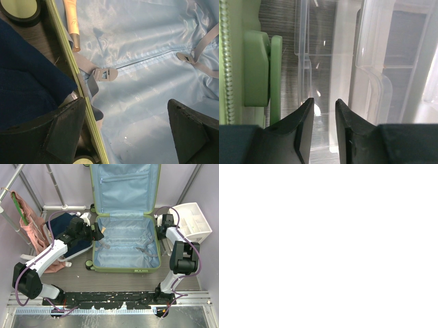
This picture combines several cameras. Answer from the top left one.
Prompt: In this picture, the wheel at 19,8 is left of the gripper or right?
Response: left

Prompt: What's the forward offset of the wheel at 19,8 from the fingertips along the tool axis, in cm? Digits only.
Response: 15

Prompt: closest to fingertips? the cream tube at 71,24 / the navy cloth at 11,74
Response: navy cloth

